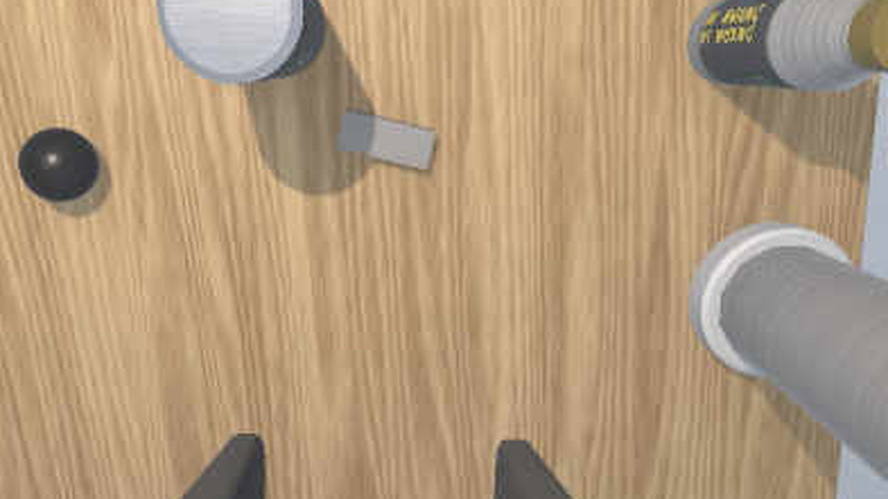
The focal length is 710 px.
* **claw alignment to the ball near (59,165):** Left by 166 mm, up by 8 mm.
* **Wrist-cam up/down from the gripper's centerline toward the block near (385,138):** Up.
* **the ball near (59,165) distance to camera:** 362 mm.
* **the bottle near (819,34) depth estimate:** 281 mm.
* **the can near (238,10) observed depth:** 253 mm.
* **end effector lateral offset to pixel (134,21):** Left by 135 mm.
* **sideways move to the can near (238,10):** Left by 52 mm.
